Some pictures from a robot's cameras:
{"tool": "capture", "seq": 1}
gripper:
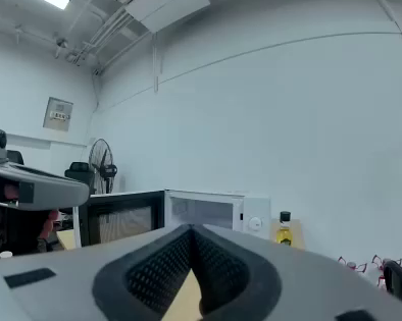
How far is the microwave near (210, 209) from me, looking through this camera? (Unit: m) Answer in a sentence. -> The estimated depth of the microwave near (210, 209) from the camera is 0.85 meters.
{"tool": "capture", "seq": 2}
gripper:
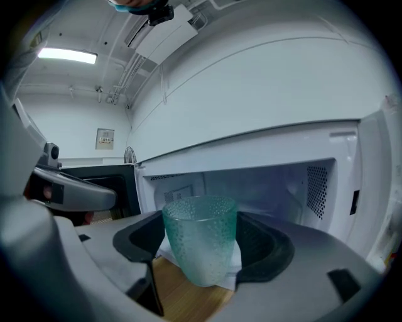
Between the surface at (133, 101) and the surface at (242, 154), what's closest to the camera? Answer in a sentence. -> Of the surface at (133, 101) and the surface at (242, 154), the camera is closer to the surface at (242, 154).
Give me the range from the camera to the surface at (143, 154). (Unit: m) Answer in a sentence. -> Looking through the camera, the surface at (143, 154) is about 1.59 meters away.
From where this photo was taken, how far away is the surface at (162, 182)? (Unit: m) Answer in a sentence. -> Looking through the camera, the surface at (162, 182) is about 0.23 meters away.
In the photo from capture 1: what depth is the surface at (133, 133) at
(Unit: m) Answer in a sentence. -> The distance between the lens and the surface at (133, 133) is 1.75 meters.
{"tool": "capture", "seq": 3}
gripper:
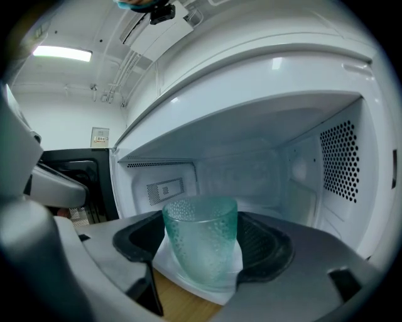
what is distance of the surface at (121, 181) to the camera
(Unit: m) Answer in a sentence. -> The z-distance from the camera to the surface at (121, 181) is 0.14 meters.
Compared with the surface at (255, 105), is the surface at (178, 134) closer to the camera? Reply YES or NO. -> NO
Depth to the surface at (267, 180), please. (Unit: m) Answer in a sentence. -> The range from the camera to the surface at (267, 180) is 0.24 meters.
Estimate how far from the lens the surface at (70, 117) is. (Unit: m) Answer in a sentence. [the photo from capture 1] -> The surface at (70, 117) has a depth from the camera of 2.07 meters.
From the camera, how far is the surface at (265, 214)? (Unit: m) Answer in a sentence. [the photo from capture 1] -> From where the picture was taken, the surface at (265, 214) is about 0.44 meters away.
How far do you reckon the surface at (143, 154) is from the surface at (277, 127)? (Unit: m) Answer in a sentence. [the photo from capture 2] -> In the real scene, the surface at (143, 154) and the surface at (277, 127) are separated by 1.89 meters, point to point.
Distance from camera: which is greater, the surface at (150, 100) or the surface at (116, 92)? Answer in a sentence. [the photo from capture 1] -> As for the surface at (150, 100) and the surface at (116, 92), the farther away is the surface at (116, 92).
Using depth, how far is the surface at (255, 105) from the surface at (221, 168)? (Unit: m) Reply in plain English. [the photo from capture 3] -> Straight-line distance, the surface at (255, 105) to the surface at (221, 168): 0.29 meters.
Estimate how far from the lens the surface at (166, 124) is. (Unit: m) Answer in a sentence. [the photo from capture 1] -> The surface at (166, 124) sits 1.49 meters from the camera.
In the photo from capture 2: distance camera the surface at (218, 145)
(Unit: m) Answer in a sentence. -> The surface at (218, 145) sits 0.09 meters from the camera.
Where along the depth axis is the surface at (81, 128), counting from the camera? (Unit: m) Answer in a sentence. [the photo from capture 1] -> The camera's distance to the surface at (81, 128) comes out to 2.24 meters.
